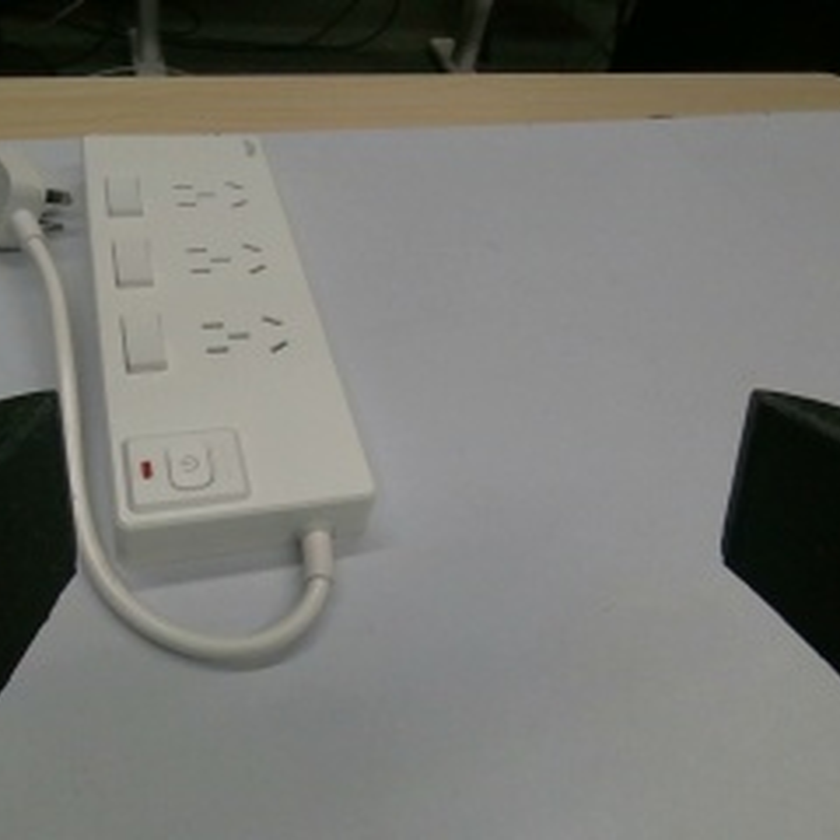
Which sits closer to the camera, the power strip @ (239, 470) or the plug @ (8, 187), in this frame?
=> The power strip.
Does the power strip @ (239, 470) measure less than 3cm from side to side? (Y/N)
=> N.
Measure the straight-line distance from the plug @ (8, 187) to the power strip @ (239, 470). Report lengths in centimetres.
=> Approximately 16.2cm.
